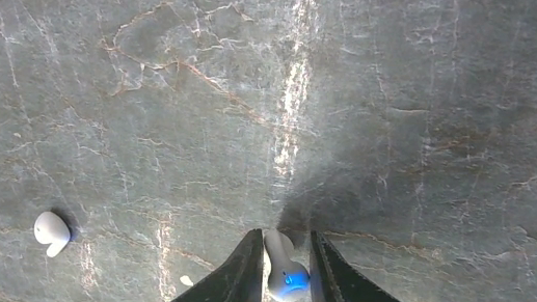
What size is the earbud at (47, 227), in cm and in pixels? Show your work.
True size ~ 2.1 cm
Endpoints: (39, 215), (62, 248)
Apparent size = sqrt((62 - 39)**2 + (248 - 215)**2) = 40 px
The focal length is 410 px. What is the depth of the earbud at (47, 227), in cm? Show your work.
Distance from the camera = focal length * true size / apparent size = 410 * 2.1 / 40 = 21.5 cm
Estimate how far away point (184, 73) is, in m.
0.150
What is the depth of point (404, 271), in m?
0.148
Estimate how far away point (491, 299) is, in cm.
13.9
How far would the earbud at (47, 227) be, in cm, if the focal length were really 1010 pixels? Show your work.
Distance from the camera = focal length * true size / apparent size = 1010 * 2.1 / 40 = 53.0 cm
